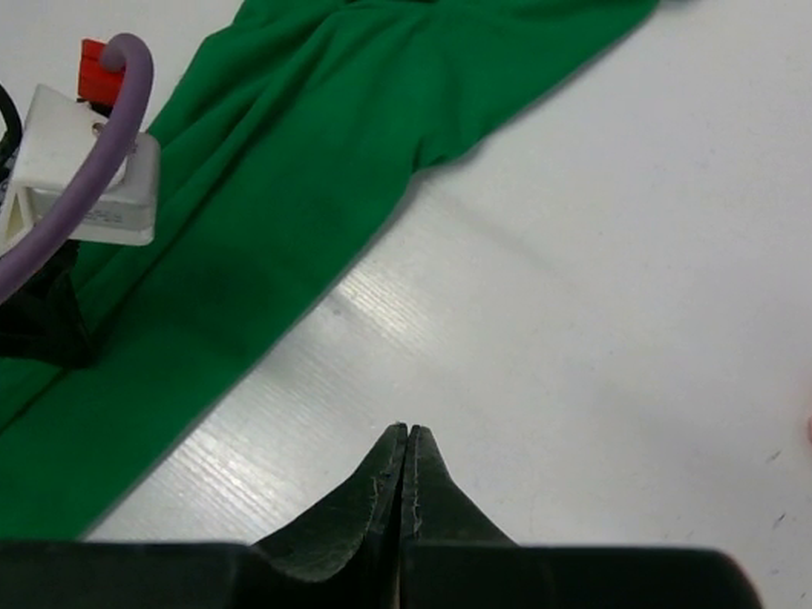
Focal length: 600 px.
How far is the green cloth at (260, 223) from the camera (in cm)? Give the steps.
Real span: about 14.8 cm
Opposite edges: (161, 114), (323, 292)
Span in the image = sqrt((323 - 161)^2 + (292 - 114)^2) = 241 px
Distance = focal length * real span / span in the image = 600 * 14.8 / 241 = 36.8 cm
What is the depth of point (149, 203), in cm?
22.7
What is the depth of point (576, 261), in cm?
36.5
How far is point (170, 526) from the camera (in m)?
0.359
